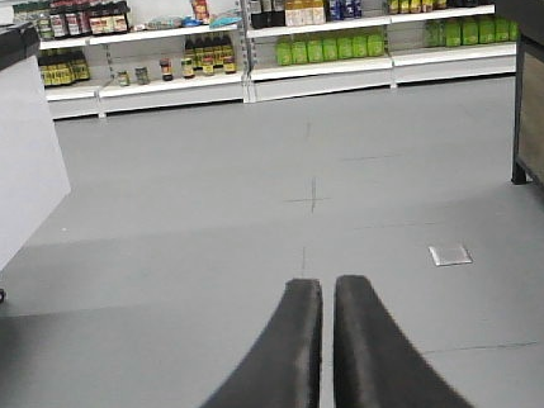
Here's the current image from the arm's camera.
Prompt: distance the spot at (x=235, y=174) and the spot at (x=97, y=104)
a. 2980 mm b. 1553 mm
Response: b

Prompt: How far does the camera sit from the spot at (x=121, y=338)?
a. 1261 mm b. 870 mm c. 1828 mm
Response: c

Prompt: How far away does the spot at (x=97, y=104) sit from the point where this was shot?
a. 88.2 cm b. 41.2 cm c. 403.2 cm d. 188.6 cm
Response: c

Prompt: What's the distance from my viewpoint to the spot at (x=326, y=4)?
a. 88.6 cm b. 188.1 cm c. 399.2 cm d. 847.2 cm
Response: c

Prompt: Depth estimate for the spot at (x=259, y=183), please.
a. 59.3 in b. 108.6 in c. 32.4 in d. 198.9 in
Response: b

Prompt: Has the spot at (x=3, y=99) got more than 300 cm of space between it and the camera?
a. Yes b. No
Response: b

